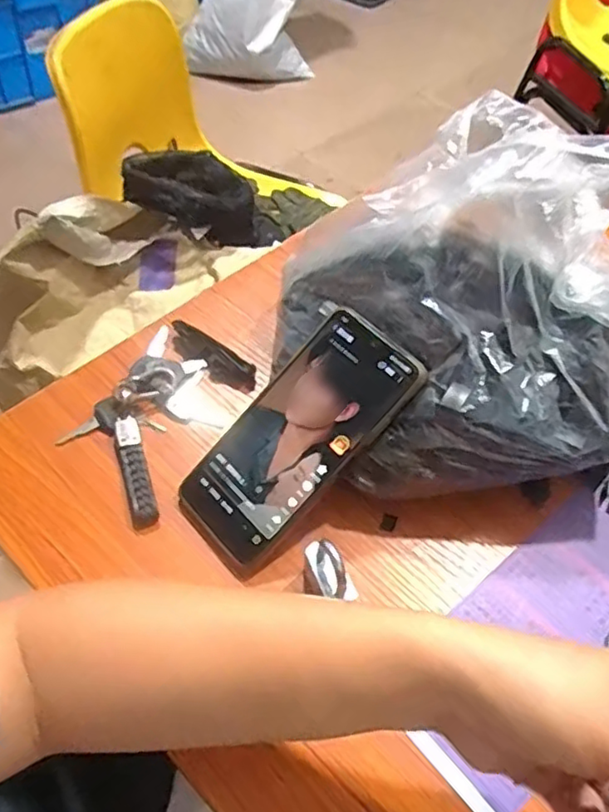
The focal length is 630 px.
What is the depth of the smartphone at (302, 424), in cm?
39.9
